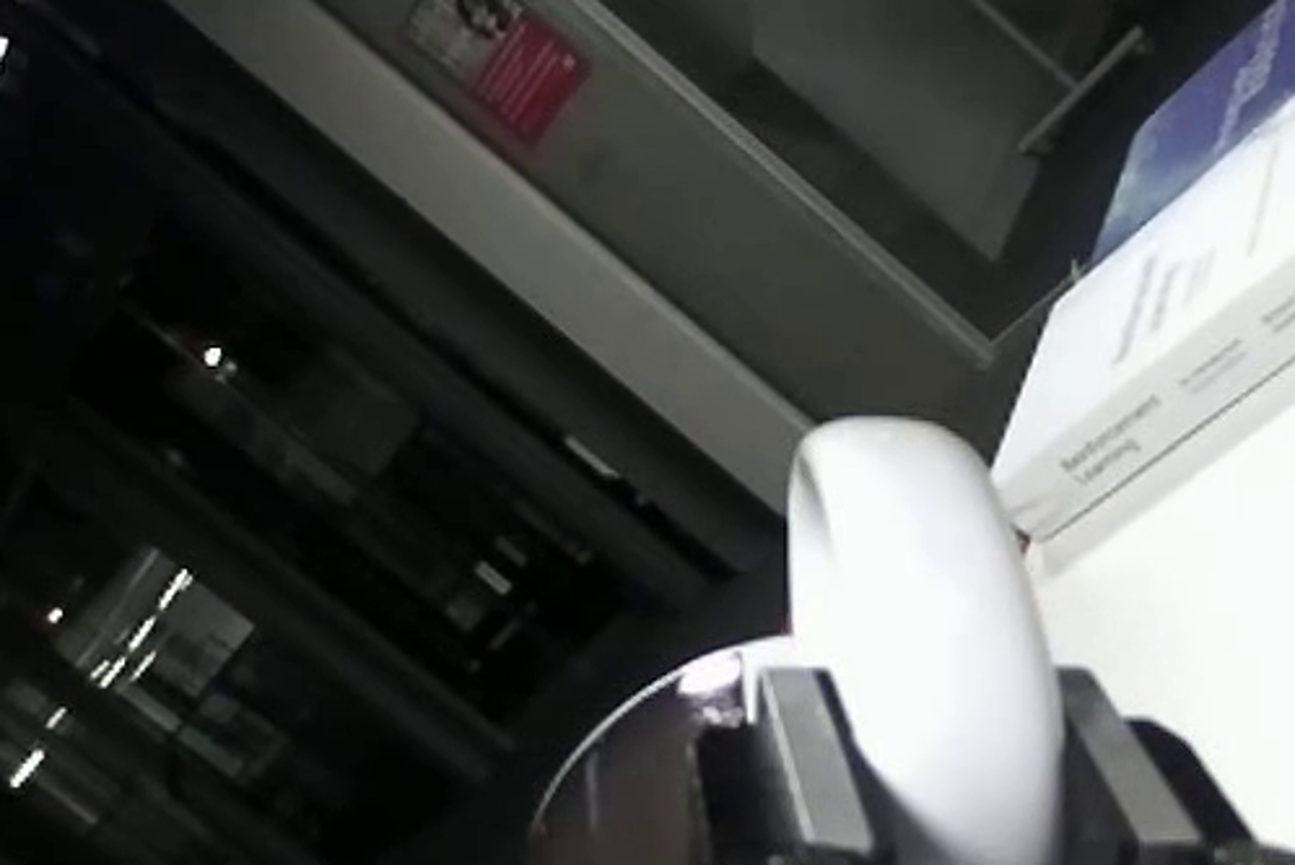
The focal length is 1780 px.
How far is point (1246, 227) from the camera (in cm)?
80.0
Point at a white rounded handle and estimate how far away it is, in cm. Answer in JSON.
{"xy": [919, 622], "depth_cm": 15.6}
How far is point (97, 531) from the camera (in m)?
6.118
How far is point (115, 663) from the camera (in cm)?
631.3
